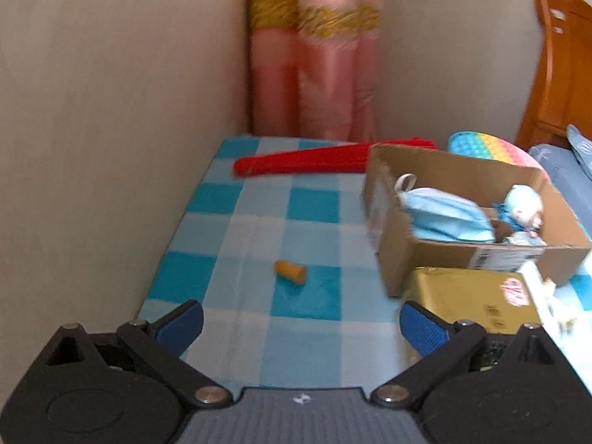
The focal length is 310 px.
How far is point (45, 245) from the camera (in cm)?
11.9
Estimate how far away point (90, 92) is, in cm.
13.8
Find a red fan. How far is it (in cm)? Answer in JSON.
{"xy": [347, 158], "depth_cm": 37.1}
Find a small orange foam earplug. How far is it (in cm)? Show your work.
Pixel: (294, 272)
Edges: (273, 267), (306, 277)
Size in the image = sqrt((306 - 273)^2 + (277 - 267)^2) = 34 px
True size ≈ 2.8 cm
Depth = focal length * true size / size in the image = 310 * 2.8 / 34 = 25.5 cm
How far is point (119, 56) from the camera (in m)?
0.156
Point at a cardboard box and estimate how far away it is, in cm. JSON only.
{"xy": [481, 180], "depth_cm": 30.2}
